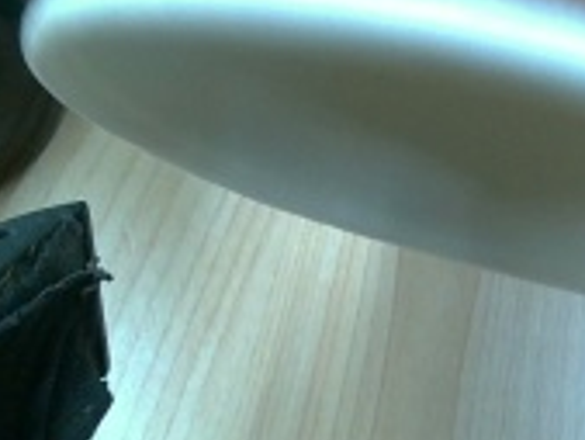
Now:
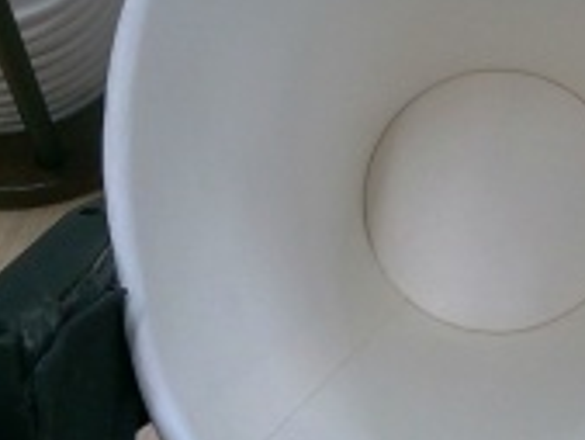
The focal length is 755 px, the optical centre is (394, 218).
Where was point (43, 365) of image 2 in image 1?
on the gripper
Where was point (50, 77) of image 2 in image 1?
out of view
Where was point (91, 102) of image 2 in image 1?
out of view
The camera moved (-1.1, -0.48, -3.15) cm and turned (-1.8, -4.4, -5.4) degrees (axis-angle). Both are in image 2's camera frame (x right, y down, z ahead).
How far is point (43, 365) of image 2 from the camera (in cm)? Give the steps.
Match in image 1: it moves with the camera, so can't triangulate
Depth by eye ≈ 6.7 cm
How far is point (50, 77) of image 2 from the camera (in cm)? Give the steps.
Match in image 1: out of view, so can't triangulate
Depth by eye ≈ 19.6 cm
